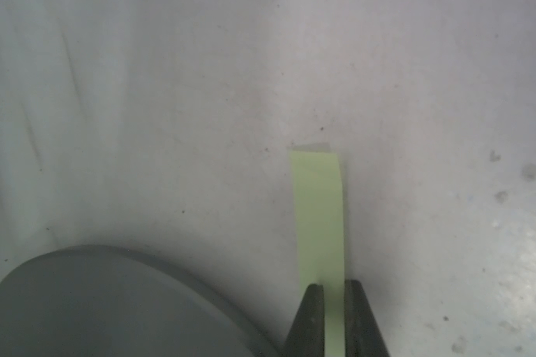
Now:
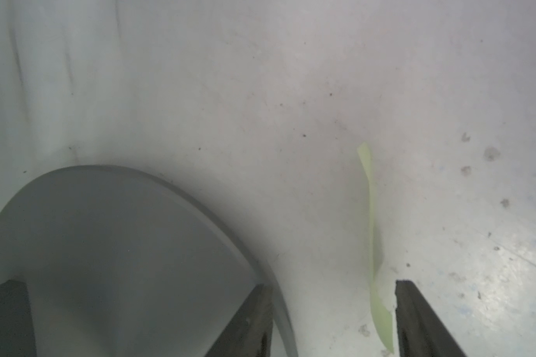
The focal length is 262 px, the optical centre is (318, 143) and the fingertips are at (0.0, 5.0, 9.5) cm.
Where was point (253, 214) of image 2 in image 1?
[252, 278]
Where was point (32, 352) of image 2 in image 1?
out of view
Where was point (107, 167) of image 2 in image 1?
[84, 249]
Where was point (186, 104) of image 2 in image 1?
[162, 164]
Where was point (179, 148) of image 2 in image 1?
[161, 214]
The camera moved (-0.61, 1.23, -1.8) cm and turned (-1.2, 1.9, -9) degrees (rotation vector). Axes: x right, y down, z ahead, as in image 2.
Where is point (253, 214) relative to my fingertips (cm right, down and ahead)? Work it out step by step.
Match in image 1: (252, 278)
Lens distortion: small
With the camera's turn undone = (252, 278) rotated by (1.2, -1.9, 9) degrees = (223, 260)
Disparity in y = 260 - 214 = 46 px
Pixels from centre = 260 - 143 = 117 px
Depth = (focal length * move down - pixels from centre * move ahead) / disparity = (262 * 1.23 - 117 * (-1.8)) / 46 = (322.26 - (-210.6)) / 46 = 532.86 / 46 = 11.6 cm
Right of the camera = (x - centre x) * depth / focal length = (253 - 318) * 11.6 / 262 = -2.9 cm
Down from the camera = (y - centre y) * depth / focal length = (214 - 143) * 11.6 / 262 = 3.1 cm
From the fingertips = (right, down, depth) - fingertips = (-2.9, 3.1, 11.6) - (0.0, 5.0, 9.5) = (-2.9, -1.9, 2.1) cm
Between the fingers? no
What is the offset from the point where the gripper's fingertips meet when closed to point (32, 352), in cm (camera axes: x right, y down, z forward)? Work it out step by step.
Match in image 1: out of view, so can't triangulate
Depth ≈ 14.7 cm
Right of the camera ≈ -16.1 cm
Down from the camera ≈ 11.0 cm
From the fingertips = (right, down, depth) - fingertips = (-16.1, 11.0, 14.7) - (0.0, 5.0, 9.5) = (-16.1, 6.0, 5.2) cm
Between the fingers? no
